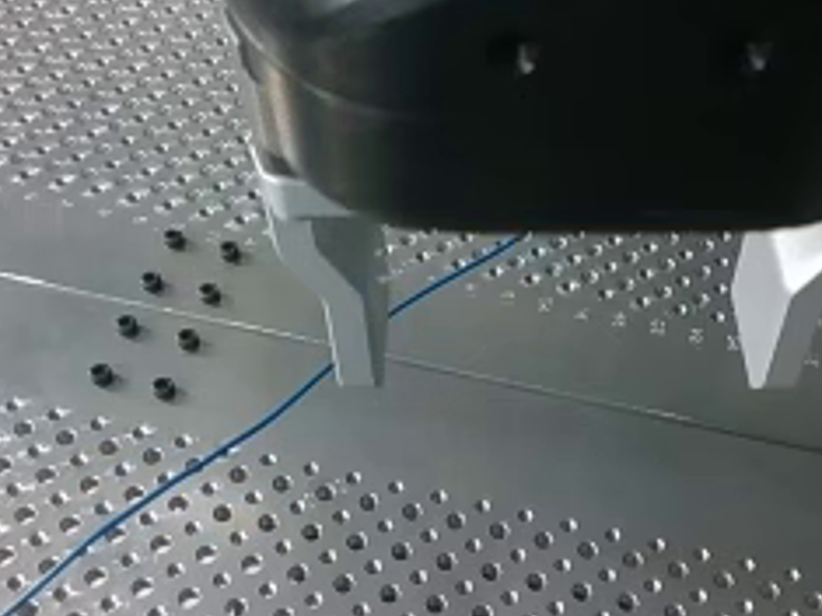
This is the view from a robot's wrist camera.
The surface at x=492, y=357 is 0.0 centimeters above the table.
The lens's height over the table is 42.5 centimeters.
